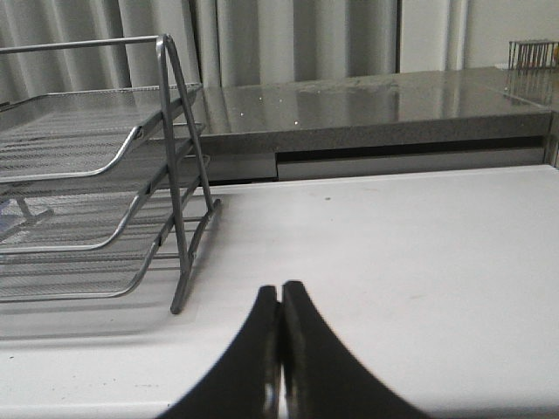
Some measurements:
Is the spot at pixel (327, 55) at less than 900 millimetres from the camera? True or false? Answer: false
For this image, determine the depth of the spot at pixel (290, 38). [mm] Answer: 1253
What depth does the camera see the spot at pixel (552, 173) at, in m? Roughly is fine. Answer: 0.70
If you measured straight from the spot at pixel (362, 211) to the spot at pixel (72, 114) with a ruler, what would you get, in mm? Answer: 457
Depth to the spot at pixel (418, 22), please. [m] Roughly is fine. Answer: 1.21
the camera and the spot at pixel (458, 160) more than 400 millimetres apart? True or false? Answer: true
